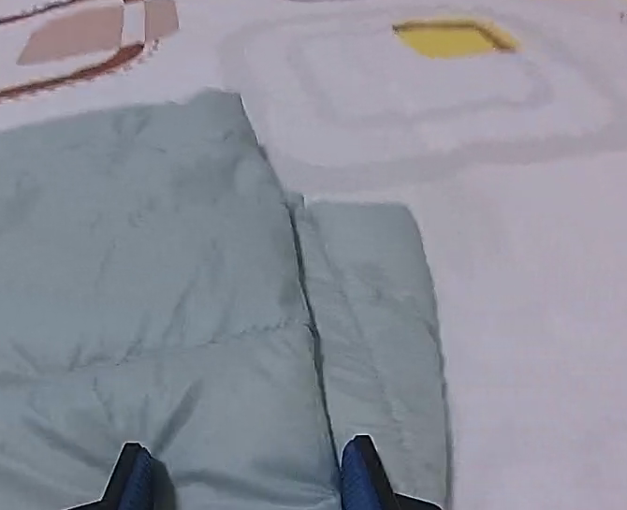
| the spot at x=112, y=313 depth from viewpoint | 14 centimetres |
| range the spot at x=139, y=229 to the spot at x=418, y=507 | 12 centimetres |
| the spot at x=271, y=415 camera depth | 12 centimetres |
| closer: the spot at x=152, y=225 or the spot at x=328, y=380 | The spot at x=328, y=380 |
